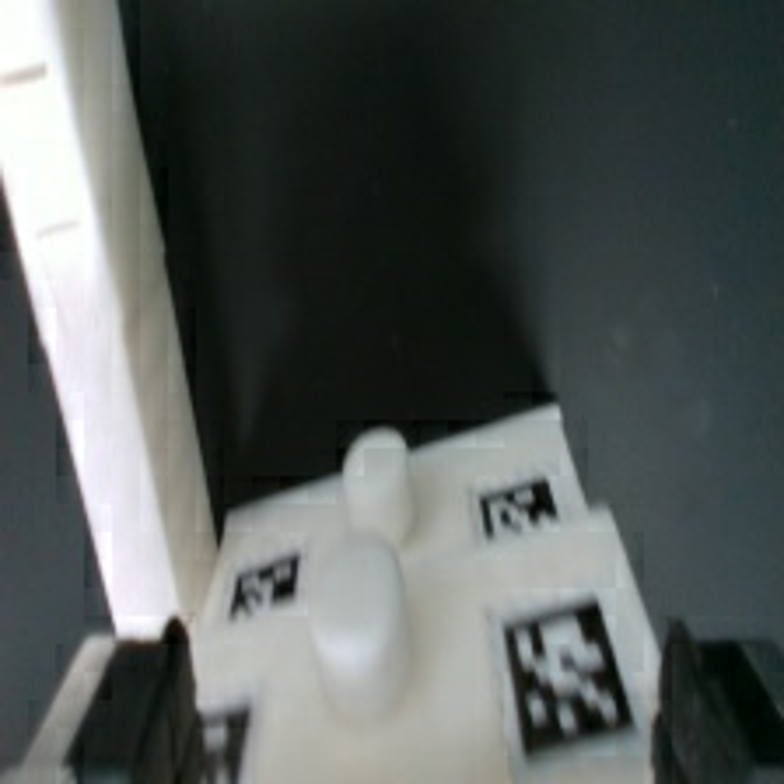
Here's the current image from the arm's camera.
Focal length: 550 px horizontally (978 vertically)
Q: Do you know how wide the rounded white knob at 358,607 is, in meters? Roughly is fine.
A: 0.02 m wide.
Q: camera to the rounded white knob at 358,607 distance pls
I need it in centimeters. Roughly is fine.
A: 12 cm, roughly.
